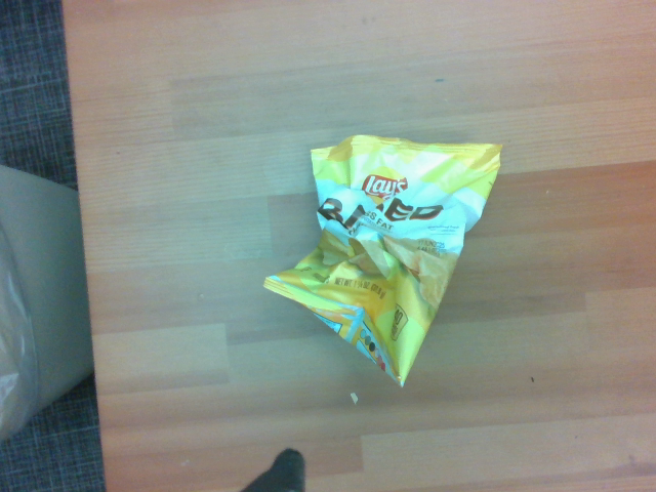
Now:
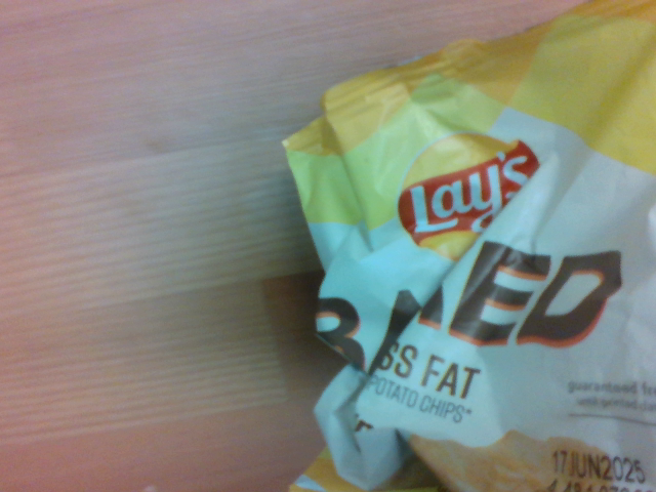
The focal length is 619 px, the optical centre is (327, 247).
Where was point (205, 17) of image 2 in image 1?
[256, 86]
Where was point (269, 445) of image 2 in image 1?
[262, 276]
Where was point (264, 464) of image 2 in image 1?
[259, 286]
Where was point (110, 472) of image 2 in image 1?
[189, 280]
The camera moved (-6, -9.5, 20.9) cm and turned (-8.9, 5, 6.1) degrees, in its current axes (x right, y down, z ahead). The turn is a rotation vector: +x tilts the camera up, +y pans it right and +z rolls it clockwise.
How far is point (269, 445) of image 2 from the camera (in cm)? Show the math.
Match in image 1: (262, 276)
Lens distortion: small
With the camera's turn undone = (262, 276) rotated by (8.9, -5, -6.1) degrees = (205, 189)
Parallax in y = 189 − 445 = -256 px
Pixels from centre = 189 − 247 = -58 px
Depth = (focal length × move down − pixels from centre × move ahead) ÷ parallax = (619 × (-9.5) − (-58) × 20.9) ÷ (-256) = (-5880.5 − (-1212.2)) ÷ (-256) = -4668.3 ÷ (-256) = 18.2 cm
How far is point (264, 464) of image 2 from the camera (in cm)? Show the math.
Match in image 1: (259, 286)
Lens distortion: small
With the camera's turn undone = (259, 286) rotated by (8.9, -5, -6.1) degrees = (203, 200)
Parallax in y = 200 − 464 = -264 px
Pixels from centre = 200 − 247 = -47 px
Depth = (focal length × move down − pixels from centre × move ahead) ÷ parallax = (619 × (-9.5) − (-47) × 20.9) ÷ (-264) = (-5880.5 − (-982.3)) ÷ (-264) = -4898.2 ÷ (-264) = 18.6 cm
